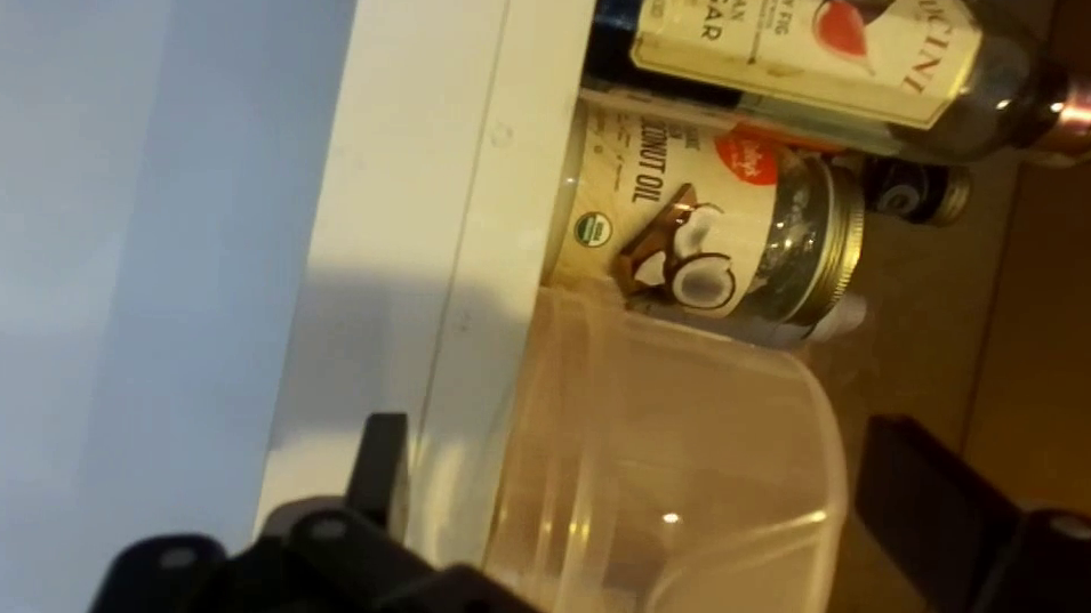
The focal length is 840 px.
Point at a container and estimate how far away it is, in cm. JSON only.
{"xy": [673, 493], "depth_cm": 18.3}
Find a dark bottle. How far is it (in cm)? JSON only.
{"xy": [831, 62], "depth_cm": 26.6}
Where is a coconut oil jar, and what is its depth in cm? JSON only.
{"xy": [708, 219], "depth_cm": 31.8}
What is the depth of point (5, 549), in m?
0.452
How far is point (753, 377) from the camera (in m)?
0.198
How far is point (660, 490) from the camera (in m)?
0.183
